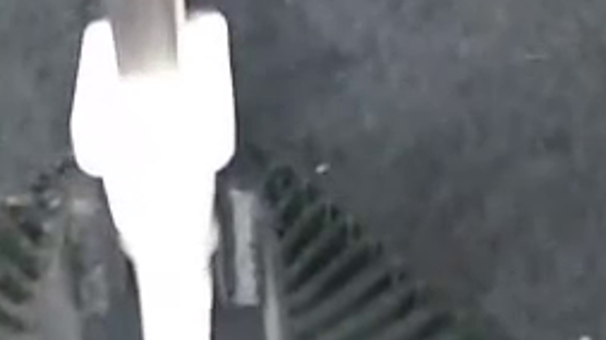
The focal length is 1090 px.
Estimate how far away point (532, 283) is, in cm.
12.3
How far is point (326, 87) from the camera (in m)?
0.115
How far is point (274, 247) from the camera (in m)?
0.106
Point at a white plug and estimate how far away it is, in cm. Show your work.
Pixel: (152, 118)
Opposite edges: (73, 132), (233, 132)
Size in the image = 233 − 73 = 160 px
Real size ≈ 1.6 cm
Depth = focal length × real size / size in the image = 1090 × 1.6 / 160 = 10.9 cm
